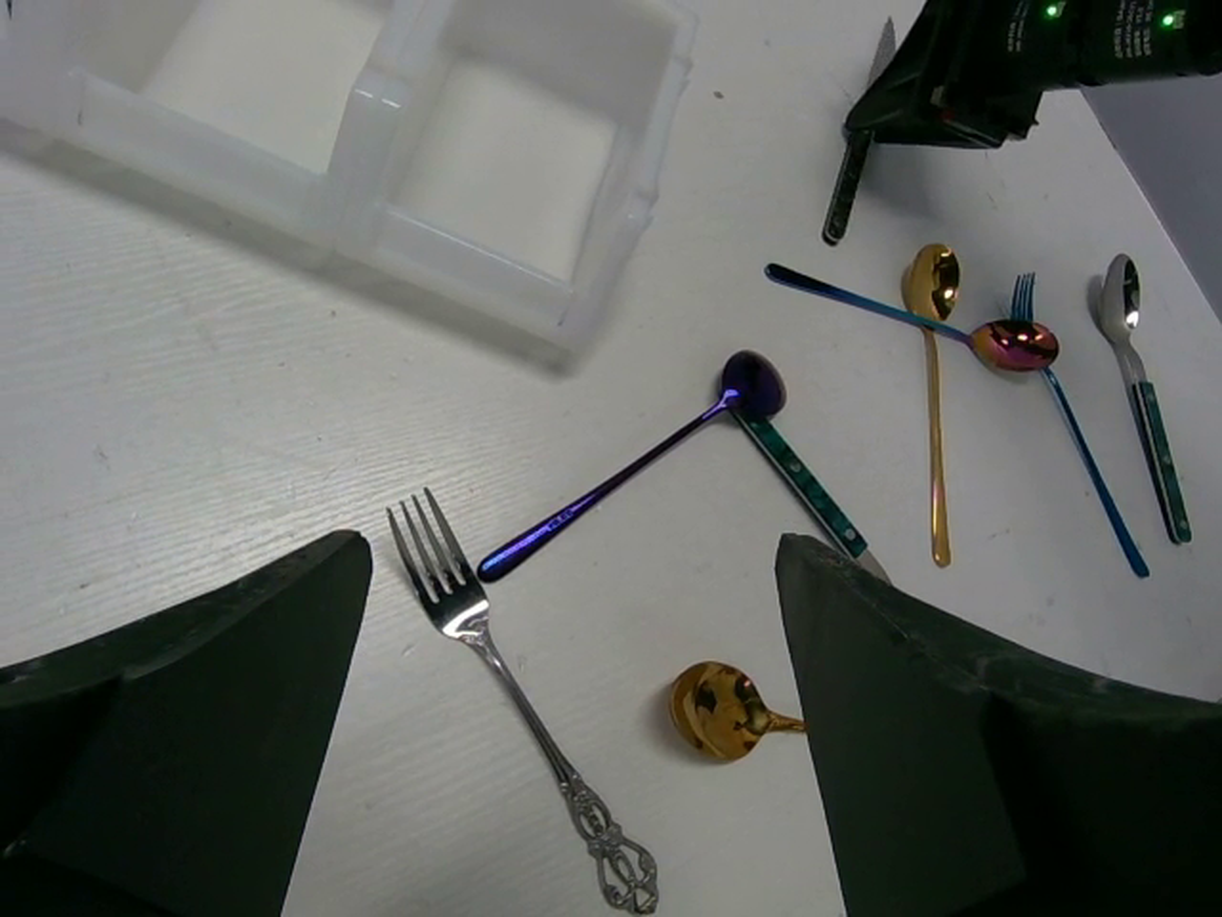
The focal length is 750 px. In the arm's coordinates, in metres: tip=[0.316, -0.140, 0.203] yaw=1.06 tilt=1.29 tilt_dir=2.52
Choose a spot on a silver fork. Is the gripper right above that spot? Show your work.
Silver fork: pixel (451, 593)
Where the gripper would land: (422, 661)
Offset right in the picture ≈ 0.009 m
Offset up in the picture ≈ 0.029 m
Picture right, in the arm's axes = (cos(yaw), sin(yaw)) = (cos(1.06), sin(1.06)) = (0.489, 0.872)
Picture up, in the arm's axes = (-sin(yaw), cos(yaw)) = (-0.872, 0.489)
Move = offset right × picture right + offset up × picture up = 0.009 × (0.489, 0.872) + 0.029 × (-0.872, 0.489) = (-0.021, 0.022) m
Goal = tip + move = (0.316, -0.140) + (-0.021, 0.022) = (0.295, -0.118) m
Distance to move = √((-0.021)² + 0.022²) = 0.030 m
Lined up (within 0.02 m)? 0.030 ≥ 0.02, so no
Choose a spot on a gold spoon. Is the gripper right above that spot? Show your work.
Gold spoon: pixel (718, 711)
Where the gripper would land: (422, 661)
Offset right in the picture ≈ 0.126 m
Offset up in the picture ≈ -0.018 m
Picture right, in the arm's axes = (cos(yaw), sin(yaw)) = (cos(1.06), sin(1.06)) = (0.489, 0.872)
Picture up, in the arm's axes = (-sin(yaw), cos(yaw)) = (-0.872, 0.489)
Move = offset right × picture right + offset up × picture up = 0.126 × (0.489, 0.872) + (-0.018) × (-0.872, 0.489) = (0.077, 0.101) m
Goal = tip + move = (0.316, -0.140) + (0.077, 0.101) = (0.393, -0.039) m
Distance to move = √(0.077² + 0.101²) = 0.127 m
Lined up (within 0.02 m)? 0.127 ≥ 0.02, so no
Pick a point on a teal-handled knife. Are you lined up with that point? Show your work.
Teal-handled knife: pixel (829, 514)
Where the gripper would land: (422, 661)
Offset right in the picture ≈ 0.205 m
Offset up in the picture ≈ 0.085 m
Picture right, in the arm's axes = (cos(yaw), sin(yaw)) = (cos(1.06), sin(1.06)) = (0.489, 0.872)
Picture up, in the arm's axes = (-sin(yaw), cos(yaw)) = (-0.872, 0.489)
Move = offset right × picture right + offset up × picture up = 0.205 × (0.489, 0.872) + 0.085 × (-0.872, 0.489) = (0.026, 0.220) m
Goal = tip + move = (0.316, -0.140) + (0.026, 0.220) = (0.342, 0.080) m
Distance to move = √(0.026² + 0.220²) = 0.222 m
Lined up (within 0.02 m)? 0.222 ≥ 0.02, so no
